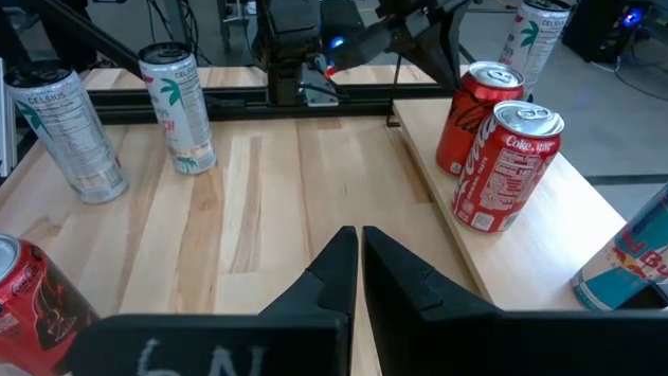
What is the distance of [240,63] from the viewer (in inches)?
90.28

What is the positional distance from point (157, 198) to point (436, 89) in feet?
1.61

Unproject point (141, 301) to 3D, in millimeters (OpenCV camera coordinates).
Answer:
(-185, 109, 328)

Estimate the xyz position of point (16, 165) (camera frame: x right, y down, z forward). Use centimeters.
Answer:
(-41.8, -2.9, 44.5)

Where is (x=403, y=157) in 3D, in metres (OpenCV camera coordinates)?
(0.103, -0.045, 0.507)

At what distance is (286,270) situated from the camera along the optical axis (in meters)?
0.36

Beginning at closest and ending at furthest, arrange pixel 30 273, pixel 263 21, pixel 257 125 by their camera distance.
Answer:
pixel 30 273, pixel 263 21, pixel 257 125

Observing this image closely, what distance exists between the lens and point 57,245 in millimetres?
365

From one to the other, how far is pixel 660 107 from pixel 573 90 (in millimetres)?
549

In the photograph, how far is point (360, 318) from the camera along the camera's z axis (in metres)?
0.33

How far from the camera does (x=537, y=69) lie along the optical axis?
0.45 meters

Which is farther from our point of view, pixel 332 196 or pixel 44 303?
pixel 332 196

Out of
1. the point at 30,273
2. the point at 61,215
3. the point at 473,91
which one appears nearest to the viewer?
the point at 30,273

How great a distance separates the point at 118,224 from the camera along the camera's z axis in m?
0.39

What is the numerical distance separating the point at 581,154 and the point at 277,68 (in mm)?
2091

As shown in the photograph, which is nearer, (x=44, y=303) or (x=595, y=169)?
(x=44, y=303)

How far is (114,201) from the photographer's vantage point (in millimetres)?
414

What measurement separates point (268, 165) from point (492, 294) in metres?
0.32

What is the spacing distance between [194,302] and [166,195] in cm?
15.8

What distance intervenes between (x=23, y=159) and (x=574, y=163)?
2.26 meters

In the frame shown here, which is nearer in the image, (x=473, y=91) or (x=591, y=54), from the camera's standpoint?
(x=473, y=91)

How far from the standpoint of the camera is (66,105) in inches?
12.76

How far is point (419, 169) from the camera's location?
48.8 centimetres
